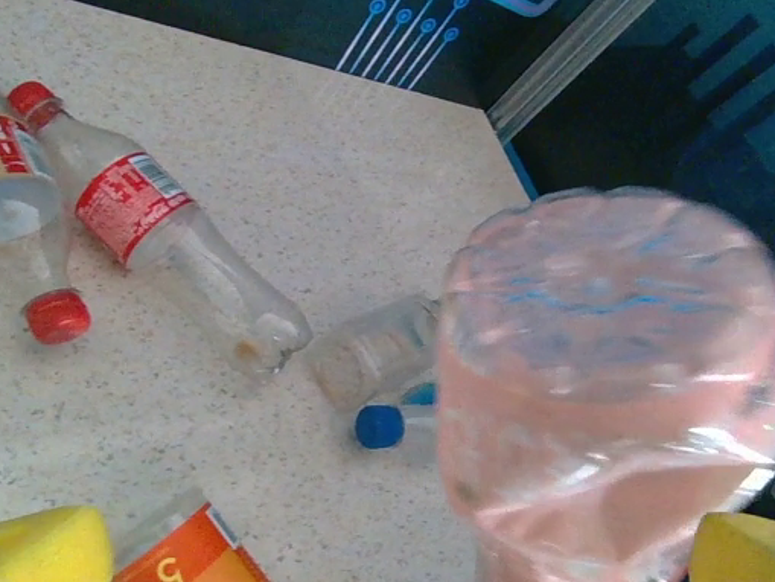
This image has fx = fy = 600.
Which one is physically more compact, the red cap located at <57, 314> or the pink-labelled bottle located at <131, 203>?

The red cap.

In this photo, which way must the red cap located at <57, 314> travel vertically to reach the pink-labelled bottle: up or down?

Up.

If we moved the red cap located at <57, 314> instead of the camera, which way sideways would it need to go to be horizontally centred in the photo?

Right.

